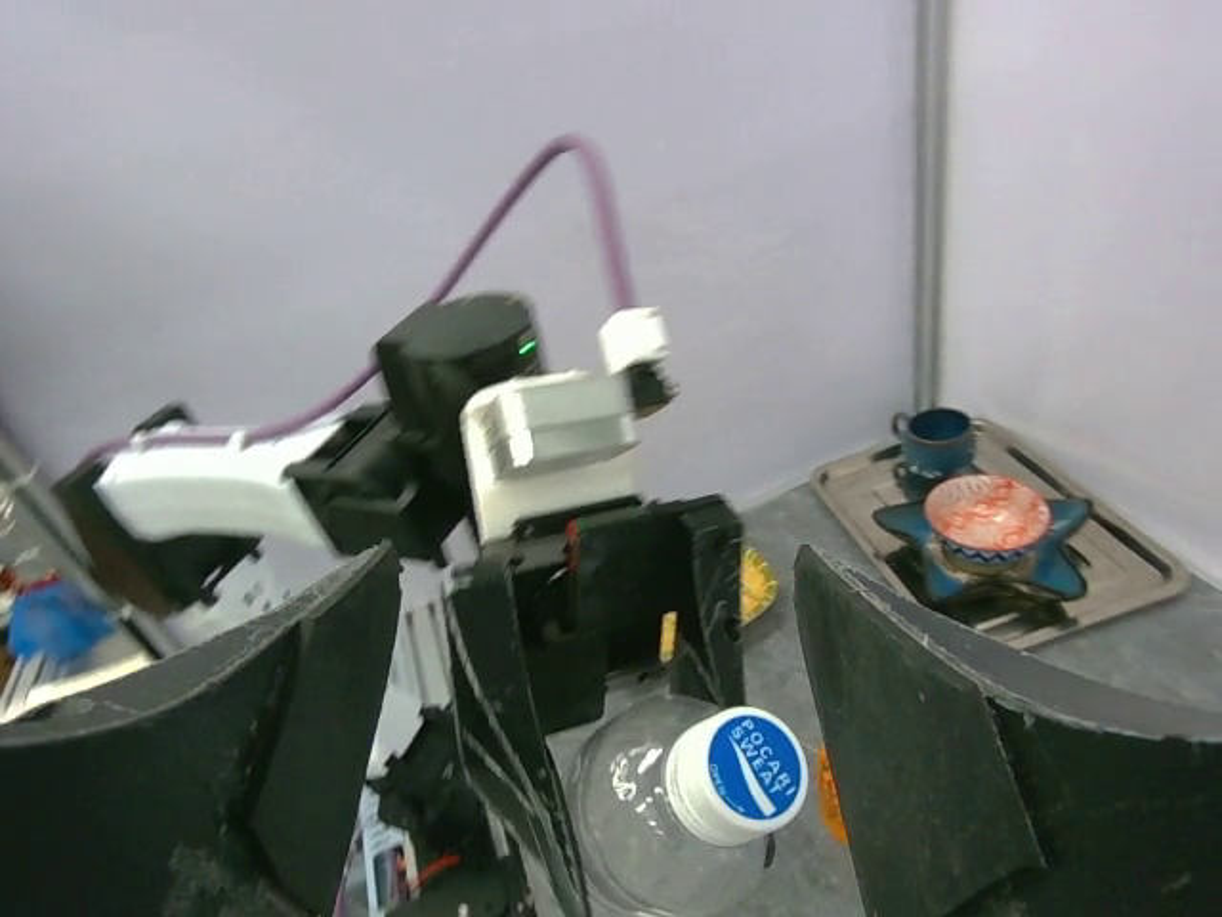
Set the gripper width for the cap: how wide is it? Use a full sentence.
Side to side, the width of the cap is about 36 mm.
how far away is the bottle at (x=680, y=784) from the cap at (x=736, y=768)
Use a full sentence.
A string stretched from the cap at (x=736, y=768) to the bottle at (x=680, y=784) would measure 16 mm.
I want to know how far the cap is from the camera. Tell me briefly.
The depth at the cap is 183 mm.
